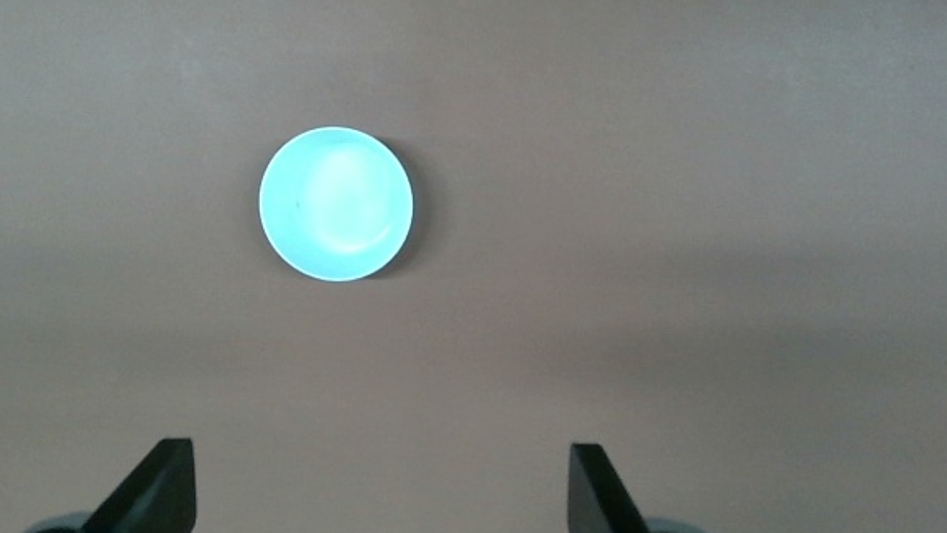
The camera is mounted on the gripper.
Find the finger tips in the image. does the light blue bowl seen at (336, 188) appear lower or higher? The light blue bowl seen at (336, 188) is higher in the image.
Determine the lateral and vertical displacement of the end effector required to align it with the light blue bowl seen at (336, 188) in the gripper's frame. Move 6.4 cm left and 4.7 cm up.
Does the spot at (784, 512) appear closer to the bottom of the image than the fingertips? Yes.
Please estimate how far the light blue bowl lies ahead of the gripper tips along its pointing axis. Approx. 37.6 cm.
